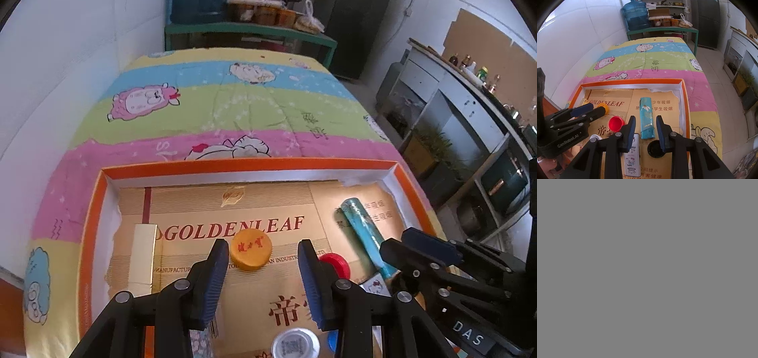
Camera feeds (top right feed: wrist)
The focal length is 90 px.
**Distance between the red cap at (615, 123) and the striped quilt at (647, 62) please
I need it in cm.**
I get 21.8 centimetres.

**Looking at the picture, what's the actual width of the teal lighter at (646, 117) (cm)?**
Maybe 2.2 centimetres.

**How far does the teal lighter at (646, 117) lie from the point of view of this shot (cm)?**
Looks like 14.4 centimetres.

**Find the distance between the black cap at (655, 148) and the camera. I need it in cm.**
The camera is 11.2 centimetres from the black cap at (655, 148).

